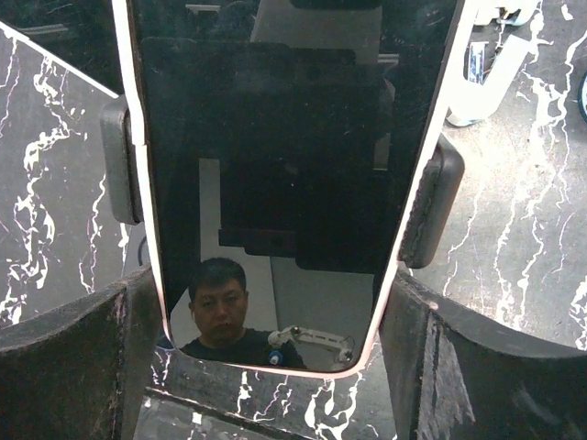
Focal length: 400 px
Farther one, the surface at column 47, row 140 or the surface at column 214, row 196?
surface at column 47, row 140
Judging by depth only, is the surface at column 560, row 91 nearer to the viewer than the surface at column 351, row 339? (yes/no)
No
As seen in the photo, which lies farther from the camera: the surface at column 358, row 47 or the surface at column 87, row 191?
surface at column 87, row 191
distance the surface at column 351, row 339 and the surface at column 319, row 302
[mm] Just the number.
20
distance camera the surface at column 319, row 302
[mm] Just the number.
122
